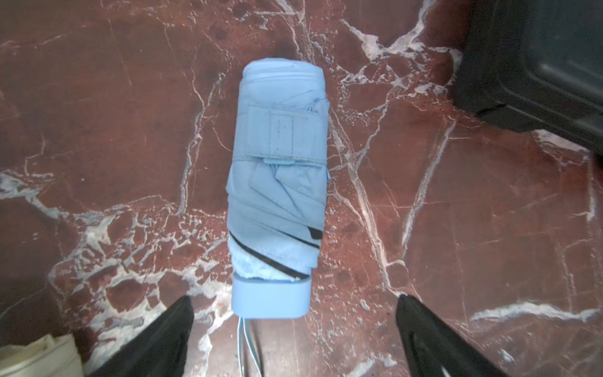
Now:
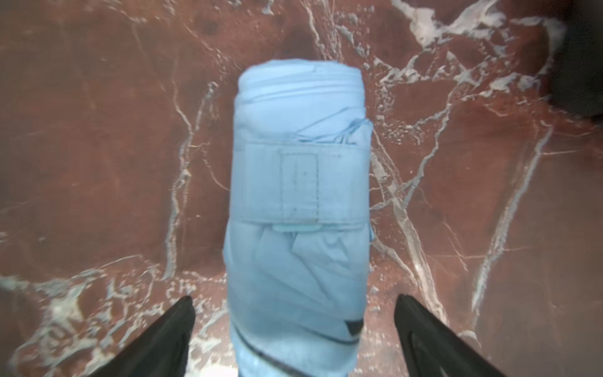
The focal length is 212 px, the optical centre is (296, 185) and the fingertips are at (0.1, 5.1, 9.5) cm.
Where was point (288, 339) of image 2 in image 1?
[270, 239]
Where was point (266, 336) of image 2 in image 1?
[255, 238]
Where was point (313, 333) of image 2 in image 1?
[287, 235]
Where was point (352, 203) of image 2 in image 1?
[314, 148]
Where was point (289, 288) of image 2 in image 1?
[272, 203]
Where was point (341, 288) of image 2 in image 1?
[306, 204]
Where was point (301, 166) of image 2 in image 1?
[282, 122]
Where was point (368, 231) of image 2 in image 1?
[325, 172]
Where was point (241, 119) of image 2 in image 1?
[245, 93]
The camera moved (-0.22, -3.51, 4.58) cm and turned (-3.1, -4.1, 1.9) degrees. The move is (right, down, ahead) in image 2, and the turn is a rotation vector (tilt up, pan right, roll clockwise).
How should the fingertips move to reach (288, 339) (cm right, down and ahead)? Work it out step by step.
Match in image 1: (270, 239)
Lens distortion: small
Corrected for the turn = (270, 239) rotated by (3.1, 4.1, -1.9) degrees = (287, 227)
Disparity in y = 227 - 339 = -112 px
Pixels from centre = 227 - 185 = 42 px
Depth = (focal length · move down - pixels from centre · move ahead) / disparity = (212 · (-3.51) - 42 · 4.58) / (-112) = (-744.12 - 192.36) / (-112) = -936.48 / (-112) = 8.4 cm
Right of the camera ≈ -0.3 cm
Down from the camera ≈ 5.7 cm
From the fingertips = (right, down, depth) - fingertips = (-0.3, 5.7, 8.4) - (0.1, 5.1, 9.5) = (-0.4, 0.6, -1.1) cm
Between the fingers? yes
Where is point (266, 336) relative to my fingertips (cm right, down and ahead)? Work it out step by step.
Match in image 1: (255, 238)
Lens distortion: small
Corrected for the turn = (255, 238) rotated by (3.1, 4.1, -1.9) degrees = (272, 227)
Disparity in y = 227 - 336 = -109 px
Pixels from centre = 227 - 185 = 42 px
Depth = (focal length · move down - pixels from centre · move ahead) / disparity = (212 · (-3.51) - 42 · 4.58) / (-109) = (-744.12 - 192.36) / (-109) = -936.48 / (-109) = 8.6 cm
Right of the camera ≈ -1.2 cm
Down from the camera ≈ 5.7 cm
From the fingertips = (right, down, depth) - fingertips = (-1.2, 5.7, 8.6) - (0.1, 5.1, 9.5) = (-1.3, 0.6, -0.9) cm
Between the fingers? yes
